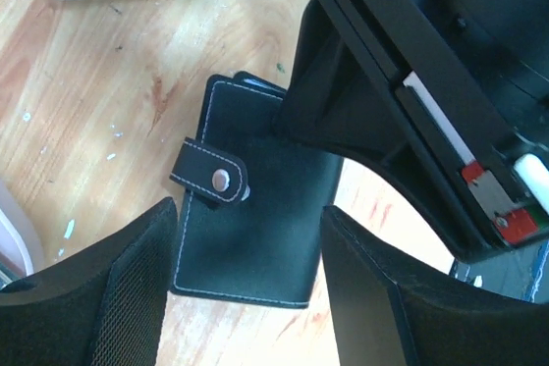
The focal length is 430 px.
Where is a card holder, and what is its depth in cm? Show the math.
Position in the image: (259, 181)
Opposite edges: (225, 299), (276, 85)
Size in pixels = √((276 − 225)² + (299 − 85)²) = 220 px
Real size ≈ 10.6 cm
Distance from the camera = focal length × real size ÷ size in pixels = 430 × 10.6 ÷ 220 = 20.7 cm
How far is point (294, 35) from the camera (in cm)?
23.2
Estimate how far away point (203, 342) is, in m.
0.21
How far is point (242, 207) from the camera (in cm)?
19.9
